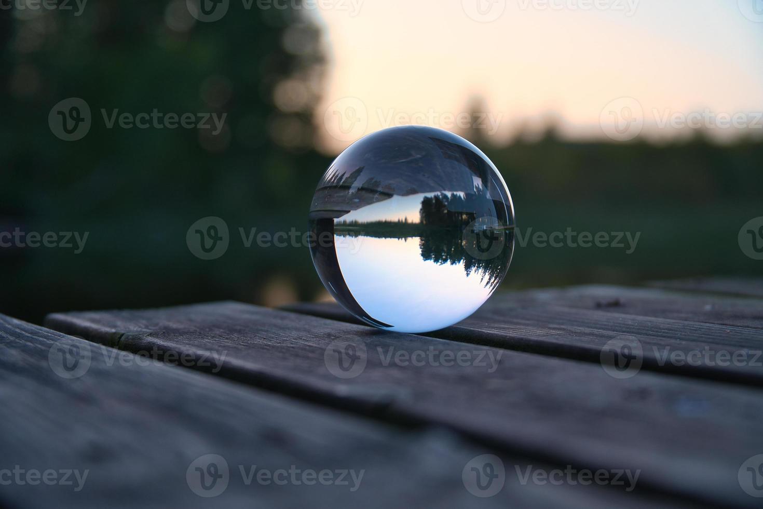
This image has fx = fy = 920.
Pick the nearer of point column 325, row 396 and point column 376, row 172. Answer: Point column 325, row 396.
How far is point column 428, row 154 located from the crystal ball near column 412, row 228? A rough figure will do. Answer: Approx. 3 centimetres.
Estimate how far from the lens point column 380, row 218 is. A rough figure will do. Answer: Approx. 35 centimetres.
What's the distance from my viewpoint to the crystal ball near column 412, row 228? A rough figure will do. Answer: Approx. 34 centimetres.
what is distance of point column 428, row 154 to the camera
A rough figure will do. Answer: Approx. 36 centimetres.
